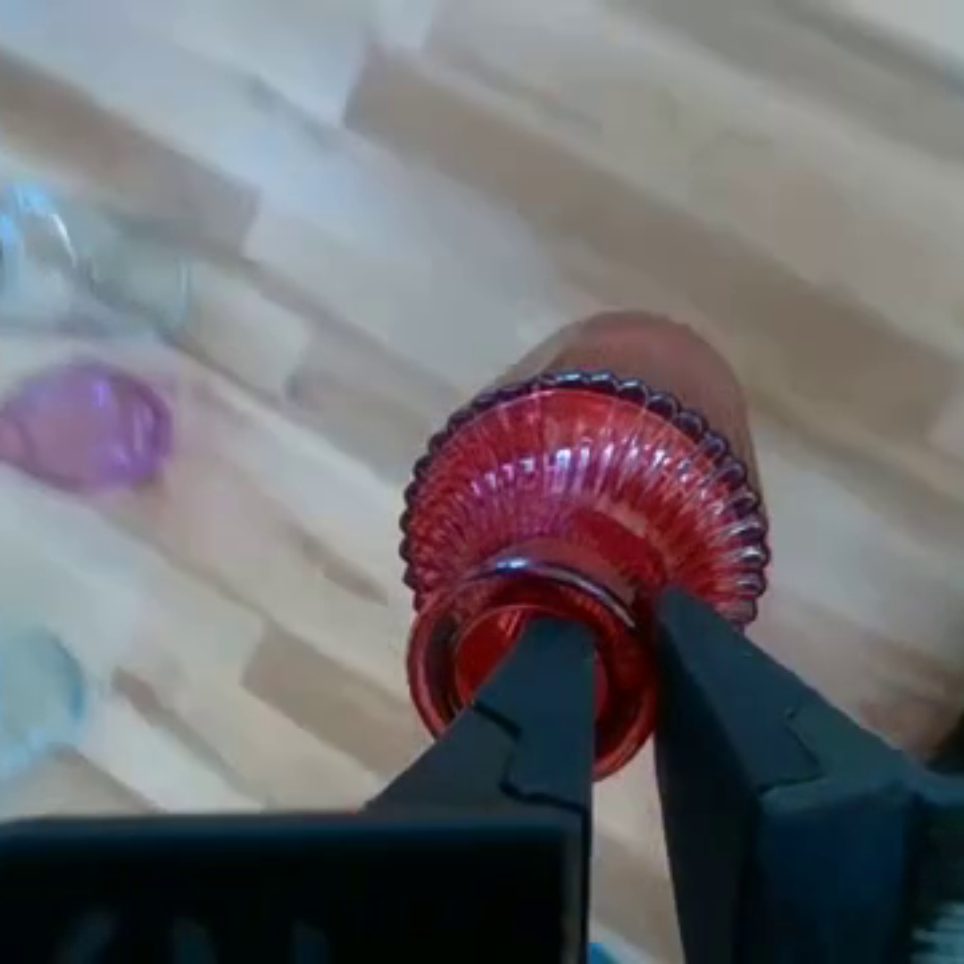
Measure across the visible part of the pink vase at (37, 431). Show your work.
Physical span ≈ 4.5 cm
Edge pixels: (37, 376), (37, 477)
Span in the image = 477 - 376 = 101 px
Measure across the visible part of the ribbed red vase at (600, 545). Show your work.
Physical span ≈ 5.3 cm
Edge pixels: (402, 554), (764, 538)
Span in the image = sqrt((764 - 402)^2 + (554 - 538)^2) = 362 px
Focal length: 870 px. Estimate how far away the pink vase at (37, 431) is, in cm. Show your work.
Depth = focal length * physical span / span in the image = 870 * 4.5 / 101 = 38.8 cm
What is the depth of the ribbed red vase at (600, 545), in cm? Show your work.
Depth = focal length * physical span / span in the image = 870 * 5.3 / 362 = 12.7 cm
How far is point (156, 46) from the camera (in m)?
0.407
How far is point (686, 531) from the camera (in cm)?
12.0
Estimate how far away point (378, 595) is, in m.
0.414
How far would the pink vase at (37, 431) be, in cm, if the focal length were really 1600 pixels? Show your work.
Depth = focal length * physical span / span in the image = 1600 * 4.5 / 101 = 71.3 cm
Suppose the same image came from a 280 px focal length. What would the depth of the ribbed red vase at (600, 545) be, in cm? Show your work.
Depth = focal length * physical span / span in the image = 280 * 5.3 / 362 = 4.1 cm
